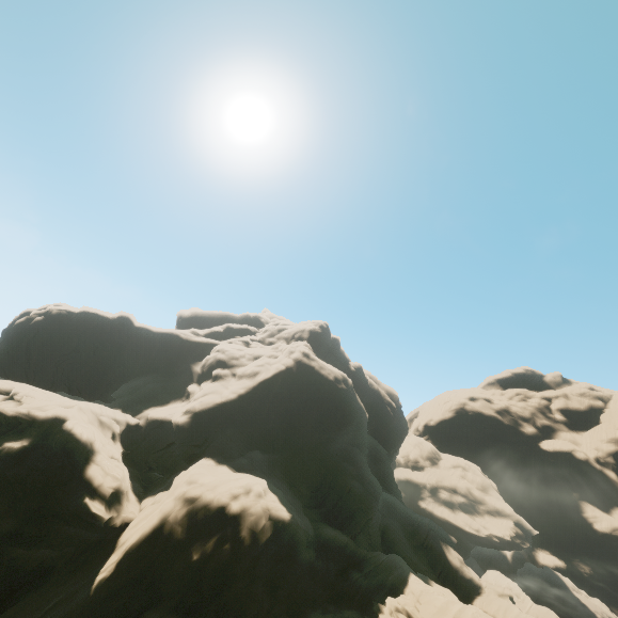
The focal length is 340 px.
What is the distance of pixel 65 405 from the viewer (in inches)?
1009

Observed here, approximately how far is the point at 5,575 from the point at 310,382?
28.8 metres

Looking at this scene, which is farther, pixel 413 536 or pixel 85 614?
pixel 413 536

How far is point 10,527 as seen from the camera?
20.0 meters

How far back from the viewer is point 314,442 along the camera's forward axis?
38.7m

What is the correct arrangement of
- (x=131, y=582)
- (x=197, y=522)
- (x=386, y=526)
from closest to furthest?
(x=131, y=582) < (x=197, y=522) < (x=386, y=526)

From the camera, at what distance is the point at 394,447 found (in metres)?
59.6

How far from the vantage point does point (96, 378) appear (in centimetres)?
4413

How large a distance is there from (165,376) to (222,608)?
1109 inches

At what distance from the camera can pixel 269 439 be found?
36.9 metres

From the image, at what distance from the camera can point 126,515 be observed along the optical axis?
2383cm

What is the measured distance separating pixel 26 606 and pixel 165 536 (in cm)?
926

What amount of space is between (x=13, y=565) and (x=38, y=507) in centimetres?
603

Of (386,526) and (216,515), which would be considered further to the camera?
(386,526)

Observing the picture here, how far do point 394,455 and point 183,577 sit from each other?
1982 inches

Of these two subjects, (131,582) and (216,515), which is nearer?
(131,582)

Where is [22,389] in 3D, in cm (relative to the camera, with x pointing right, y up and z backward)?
(-2210, -629, -2689)

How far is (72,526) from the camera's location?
21.9 metres

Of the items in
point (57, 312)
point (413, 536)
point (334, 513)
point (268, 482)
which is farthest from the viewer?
point (57, 312)

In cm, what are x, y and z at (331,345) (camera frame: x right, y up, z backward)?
(421, -696, -6334)

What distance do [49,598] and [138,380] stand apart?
75.0ft

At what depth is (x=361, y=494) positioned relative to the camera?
35.6 metres

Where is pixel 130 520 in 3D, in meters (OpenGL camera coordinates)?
(-12.40, -14.82, -24.30)
